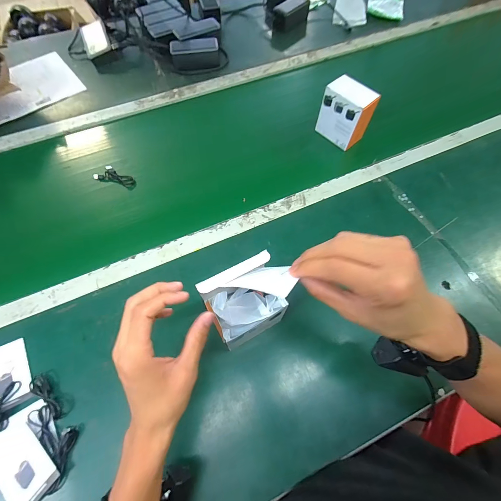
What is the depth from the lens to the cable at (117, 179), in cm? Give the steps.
Edge pixels: (93, 174), (136, 186)
True size across the view ≈ 10.0 cm
Size in pixels = sqrt((136 - 93)^2 + (186 - 174)^2) = 45 px
Focal length ≈ 270 px
Distance = focal length * true size / size in pixels = 270 * 10.0 / 45 = 60.0 cm
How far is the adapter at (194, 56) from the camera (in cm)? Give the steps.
Edge pixels: (171, 56), (219, 51)
True size across the view ≈ 13.5 cm
Size in pixels = sqrt((219 - 171)^2 + (56 - 51)^2) = 48 px
Distance = focal length * true size / size in pixels = 270 * 13.5 / 48 = 75.9 cm
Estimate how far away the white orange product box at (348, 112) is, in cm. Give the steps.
Edge pixels: (359, 82), (329, 141)
True size across the view ≈ 15.3 cm
Size in pixels = sqrt((359 - 329)^2 + (141 - 82)^2) = 66 px
Distance = focal length * true size / size in pixels = 270 * 15.3 / 66 = 62.6 cm
